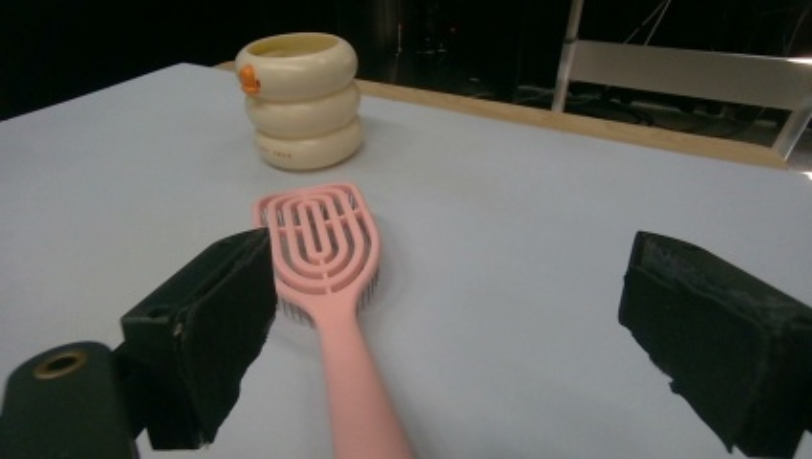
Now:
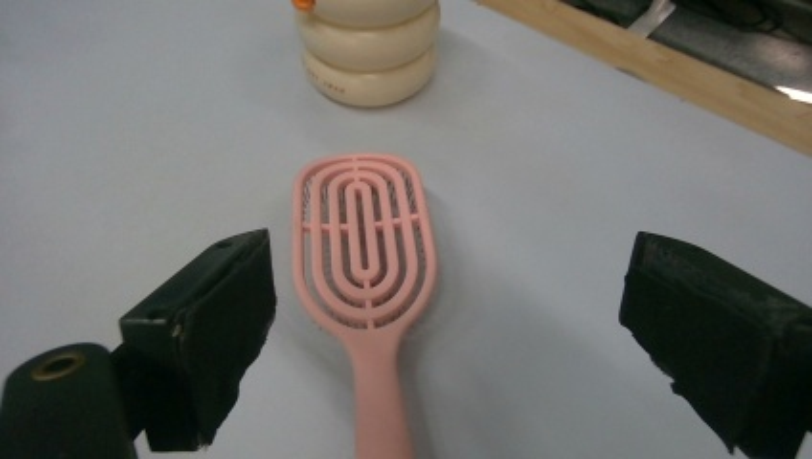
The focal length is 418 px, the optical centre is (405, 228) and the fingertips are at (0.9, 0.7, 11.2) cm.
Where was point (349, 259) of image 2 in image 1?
[304, 246]
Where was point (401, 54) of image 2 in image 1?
[332, 119]
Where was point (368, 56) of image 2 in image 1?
[306, 123]
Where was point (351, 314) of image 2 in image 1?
[311, 284]
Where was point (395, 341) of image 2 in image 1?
[352, 301]
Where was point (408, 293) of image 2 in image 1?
[358, 264]
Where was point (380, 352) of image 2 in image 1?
[340, 312]
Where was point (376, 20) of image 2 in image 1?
[308, 92]
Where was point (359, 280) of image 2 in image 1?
[314, 259]
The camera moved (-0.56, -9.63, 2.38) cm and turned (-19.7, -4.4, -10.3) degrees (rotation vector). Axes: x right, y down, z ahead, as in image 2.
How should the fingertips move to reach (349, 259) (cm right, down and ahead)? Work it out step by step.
In image 1: (304, 246)
Lens distortion: small
Corrected for the turn = (304, 246) rotated by (19.7, 4.4, 10.3) degrees = (345, 83)
Shift in y = 83 − 259 = -176 px
Pixels from centre = 83 − 228 = -145 px
Depth = (focal length × move down − pixels from centre × move ahead) ÷ shift = (418 × (-9.63) − (-145) × 2.38) ÷ (-176) = (-4025.34 − (-345.1)) ÷ (-176) = -3680.24 ÷ (-176) = 20.9 cm
Right of the camera = (x − centre x) × depth ÷ focal length = (349 − 405) × 20.9 ÷ 418 = -2.8 cm
Down from the camera = (y − centre y) × depth ÷ focal length = (259 − 228) × 20.9 ÷ 418 = 1.6 cm
Offset = (right, down, depth) − fingertips = (-2.8, 1.6, 20.9) − (0.9, 0.7, 11.2) = (-3.7, 0.9, 9.7) cm
Between the fingers? no
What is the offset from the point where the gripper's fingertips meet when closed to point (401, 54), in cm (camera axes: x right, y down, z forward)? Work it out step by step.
In image 1: (332, 119)
Lens distortion: small
Corrected for the turn = (332, 119) rotated by (19.7, 4.4, 10.3) degrees = (393, -66)
Shift in y = -66 − 54 = -120 px
Pixels from centre = -66 − 228 = -294 px
Depth = (focal length × move down − pixels from centre × move ahead) ÷ shift = (418 × (-9.63) − (-294) × 2.38) ÷ (-120) = (-4025.34 − (-699.72)) ÷ (-120) = -3325.62 ÷ (-120) = 27.7 cm
Right of the camera = (x − centre x) × depth ÷ focal length = (401 − 405) × 27.7 ÷ 418 = -0.3 cm
Down from the camera = (y − centre y) × depth ÷ focal length = (54 − 228) × 27.7 ÷ 418 = -11.5 cm
Offset = (right, down, depth) − fingertips = (-0.3, -11.5, 27.7) − (0.9, 0.7, 11.2) = (-1.2, -12.2, 16.5) cm
Between the fingers? no
